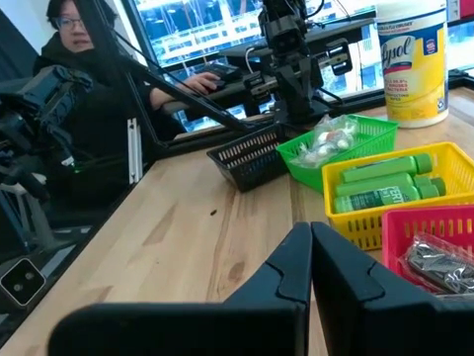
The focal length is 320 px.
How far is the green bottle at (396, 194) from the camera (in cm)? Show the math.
Real size: about 10.2 cm
Edge pixels: (335, 205), (437, 188)
Apparent size = sqrt((437 - 335)^2 + (205 - 188)^2) = 103 px
Depth = focal length * real size / apparent size = 320 * 10.2 / 103 = 31.7 cm
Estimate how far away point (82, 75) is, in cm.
90.3
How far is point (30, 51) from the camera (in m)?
2.593
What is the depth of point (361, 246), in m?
0.325
